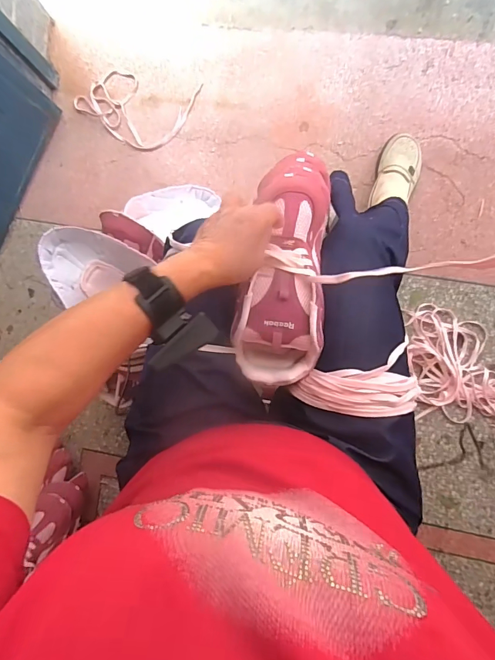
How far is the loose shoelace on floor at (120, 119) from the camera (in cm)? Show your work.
Endpoints: (72, 101), (188, 118)
True size ≈ 27.4 cm
Size in pixels = √((188 − 72)² + (118 − 101)²) = 117 px
Focal length ≈ 400 px
Depth = focal length × true size ÷ size in pixels = 400 × 27.4 ÷ 117 = 93.7 cm
